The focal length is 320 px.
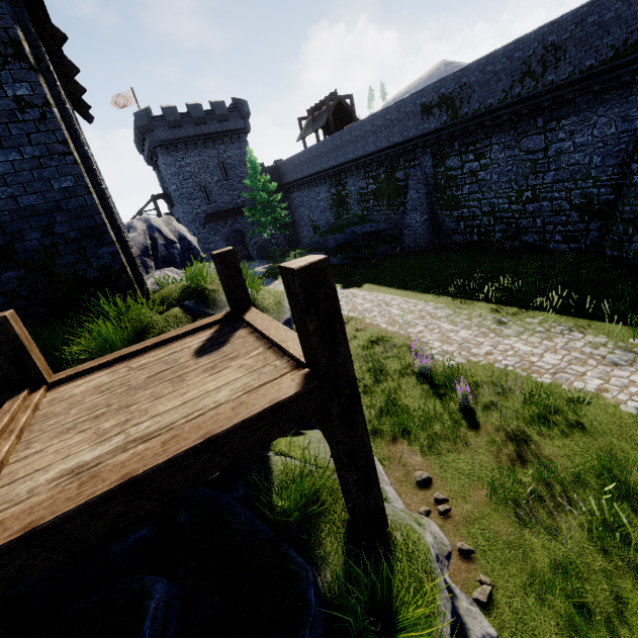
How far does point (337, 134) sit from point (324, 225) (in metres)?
10.6

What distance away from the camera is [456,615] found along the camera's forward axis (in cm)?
379

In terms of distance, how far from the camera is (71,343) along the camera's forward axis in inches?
231

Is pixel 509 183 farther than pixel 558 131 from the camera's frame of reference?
Yes

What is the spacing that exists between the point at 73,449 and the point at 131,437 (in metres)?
0.57

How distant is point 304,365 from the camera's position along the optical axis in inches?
127

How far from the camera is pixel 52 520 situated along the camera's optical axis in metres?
2.09

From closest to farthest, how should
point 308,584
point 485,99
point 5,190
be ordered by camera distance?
1. point 308,584
2. point 5,190
3. point 485,99

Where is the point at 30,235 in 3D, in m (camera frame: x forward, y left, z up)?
(5.99, 5.32, 1.55)

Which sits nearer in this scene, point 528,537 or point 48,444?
point 48,444

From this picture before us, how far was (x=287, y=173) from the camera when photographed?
1580 inches

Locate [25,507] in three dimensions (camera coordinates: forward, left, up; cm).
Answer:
(224, 203, -130)

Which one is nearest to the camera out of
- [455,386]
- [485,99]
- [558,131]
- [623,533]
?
[623,533]

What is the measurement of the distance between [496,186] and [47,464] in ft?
75.1

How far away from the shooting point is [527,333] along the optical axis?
10.4 meters

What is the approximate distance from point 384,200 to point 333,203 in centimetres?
840

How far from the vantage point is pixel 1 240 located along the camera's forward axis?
5.82 meters

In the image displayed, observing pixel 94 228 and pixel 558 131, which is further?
pixel 558 131

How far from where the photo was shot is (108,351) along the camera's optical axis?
5309 millimetres

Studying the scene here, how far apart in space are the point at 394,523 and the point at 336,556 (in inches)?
33.4

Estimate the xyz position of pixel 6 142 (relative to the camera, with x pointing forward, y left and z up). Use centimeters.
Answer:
(559, 537, 305)

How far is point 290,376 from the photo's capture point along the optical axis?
10.00ft

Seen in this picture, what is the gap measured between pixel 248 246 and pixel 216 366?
39.0 meters
